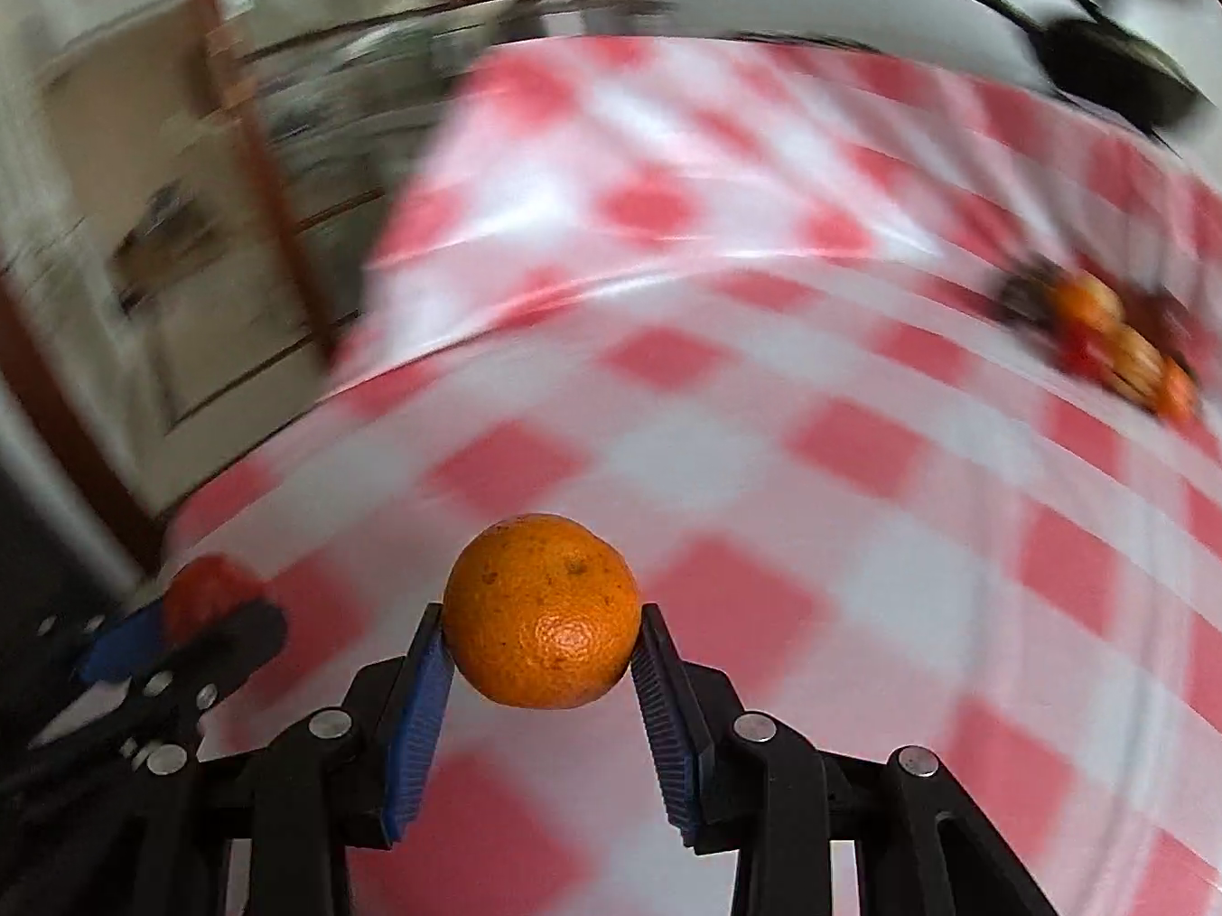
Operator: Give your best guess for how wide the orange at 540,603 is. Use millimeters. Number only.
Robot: 39
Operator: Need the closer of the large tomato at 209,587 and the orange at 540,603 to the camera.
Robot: orange
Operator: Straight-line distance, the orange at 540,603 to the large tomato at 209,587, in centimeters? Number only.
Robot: 11.1
